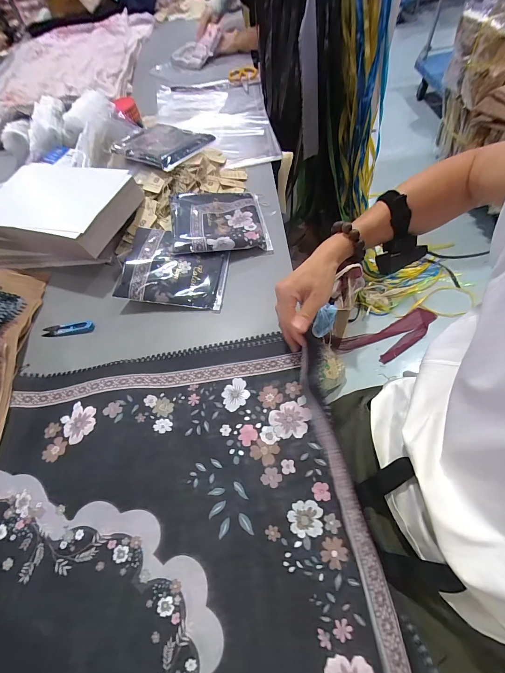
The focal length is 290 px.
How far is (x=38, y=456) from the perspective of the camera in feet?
1.321

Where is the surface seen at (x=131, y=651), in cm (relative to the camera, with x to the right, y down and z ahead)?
(-12.5, 32.7, 27.2)

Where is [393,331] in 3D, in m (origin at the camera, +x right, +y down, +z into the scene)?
(0.614, -0.016, 1.259)

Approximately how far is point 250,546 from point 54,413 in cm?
35.7

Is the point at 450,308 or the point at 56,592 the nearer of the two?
the point at 56,592

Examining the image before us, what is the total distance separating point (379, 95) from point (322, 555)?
48.99 inches

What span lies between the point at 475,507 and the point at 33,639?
0.501 meters

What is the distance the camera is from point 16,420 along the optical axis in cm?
44.6

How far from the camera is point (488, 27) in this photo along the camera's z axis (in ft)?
4.408

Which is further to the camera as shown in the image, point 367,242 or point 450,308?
point 450,308

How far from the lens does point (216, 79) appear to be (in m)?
1.086

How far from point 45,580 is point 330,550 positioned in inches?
12.94

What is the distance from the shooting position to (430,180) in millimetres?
399

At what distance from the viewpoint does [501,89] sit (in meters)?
1.281

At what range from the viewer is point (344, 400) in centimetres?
59.5

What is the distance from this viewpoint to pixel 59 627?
11.11 inches

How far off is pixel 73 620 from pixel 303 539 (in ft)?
0.870

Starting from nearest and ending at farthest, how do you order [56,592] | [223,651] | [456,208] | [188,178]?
[223,651] → [56,592] → [456,208] → [188,178]

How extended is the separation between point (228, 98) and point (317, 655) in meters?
1.357

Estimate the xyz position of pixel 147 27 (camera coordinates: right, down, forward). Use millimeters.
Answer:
(-449, -1315, 1354)

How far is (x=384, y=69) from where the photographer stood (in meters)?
0.947

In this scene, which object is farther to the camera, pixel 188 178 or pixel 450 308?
pixel 450 308

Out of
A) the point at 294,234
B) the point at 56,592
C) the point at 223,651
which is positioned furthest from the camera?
the point at 294,234
